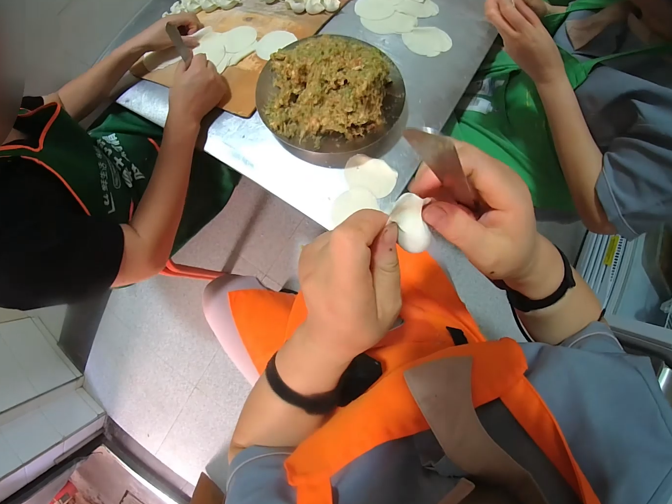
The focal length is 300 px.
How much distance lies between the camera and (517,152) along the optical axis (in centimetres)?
46.0

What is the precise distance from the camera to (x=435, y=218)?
0.585ft

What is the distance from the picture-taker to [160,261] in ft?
1.339

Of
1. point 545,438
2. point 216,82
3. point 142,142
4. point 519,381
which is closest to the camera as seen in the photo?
point 545,438

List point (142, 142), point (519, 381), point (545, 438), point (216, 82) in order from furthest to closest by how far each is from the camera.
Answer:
point (142, 142), point (216, 82), point (519, 381), point (545, 438)

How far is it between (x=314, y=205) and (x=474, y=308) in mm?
880

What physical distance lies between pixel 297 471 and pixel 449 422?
0.423 ft

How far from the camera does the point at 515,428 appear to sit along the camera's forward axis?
0.571 ft

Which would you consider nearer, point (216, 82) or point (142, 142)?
point (216, 82)

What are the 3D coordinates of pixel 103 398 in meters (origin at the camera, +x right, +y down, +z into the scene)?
(-1.195, 0.750, 1.068)

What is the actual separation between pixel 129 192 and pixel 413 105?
52.0cm

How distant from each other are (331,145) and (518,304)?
34.2 cm

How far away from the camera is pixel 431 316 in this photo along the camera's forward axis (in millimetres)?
445

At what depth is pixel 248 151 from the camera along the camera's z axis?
45.0cm

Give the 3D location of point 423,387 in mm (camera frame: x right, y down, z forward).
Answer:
(77, 114, 231)

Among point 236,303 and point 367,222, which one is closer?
point 367,222

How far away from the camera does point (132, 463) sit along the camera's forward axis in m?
1.020

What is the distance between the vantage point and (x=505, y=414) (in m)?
0.190

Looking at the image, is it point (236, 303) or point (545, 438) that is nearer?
point (545, 438)

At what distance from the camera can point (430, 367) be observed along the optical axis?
252mm

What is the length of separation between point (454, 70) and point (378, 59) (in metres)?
0.215

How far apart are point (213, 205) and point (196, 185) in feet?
0.329

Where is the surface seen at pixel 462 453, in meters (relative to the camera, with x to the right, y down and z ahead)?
(0.087, 0.128, 0.151)
